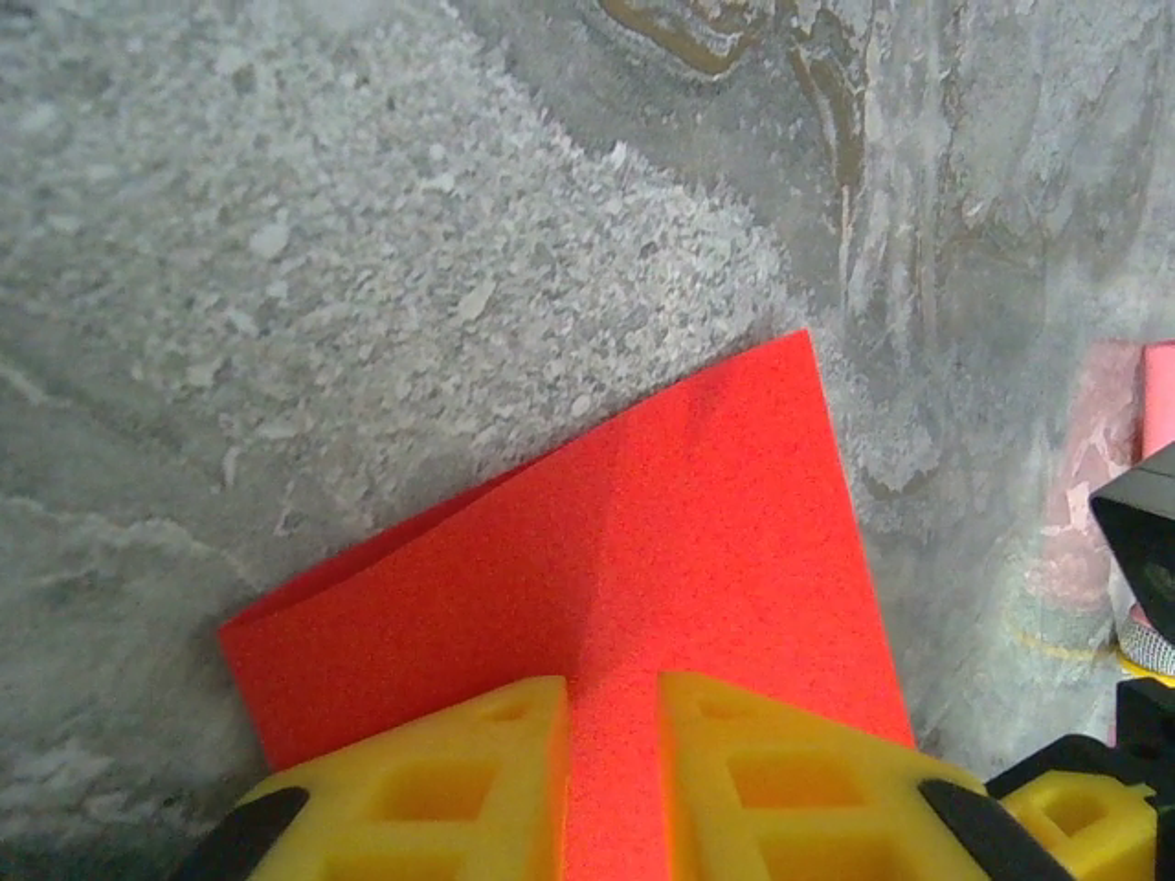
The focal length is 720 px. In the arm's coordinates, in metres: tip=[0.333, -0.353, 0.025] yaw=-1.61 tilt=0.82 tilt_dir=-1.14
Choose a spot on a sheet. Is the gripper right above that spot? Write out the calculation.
Sheet: at (737, 496)
Going straight down, the gripper lands at: (579, 699)
Offset right in the image ≈ 0.031 m
Offset up in the image ≈ 0.023 m
Image right, in the arm's axes = (cos(yaw), sin(yaw)) = (cos(-1.61), sin(-1.61)) = (-0.039, -0.999)
Image up, in the arm's axes = (-sin(yaw), cos(yaw)) = (0.999, -0.039)
Move = offset right × image right + offset up × image up = 0.031 × (-0.039, -0.999) + 0.023 × (0.999, -0.039) = (0.022, -0.032) m
Target = tip + move = (0.333, -0.353) + (0.022, -0.032) = (0.355, -0.385) m
Length of the move = √(0.022² + (-0.032)²) = 0.039 m
Lined up (within 0.02 m)? 0.039 ≥ 0.02, so no
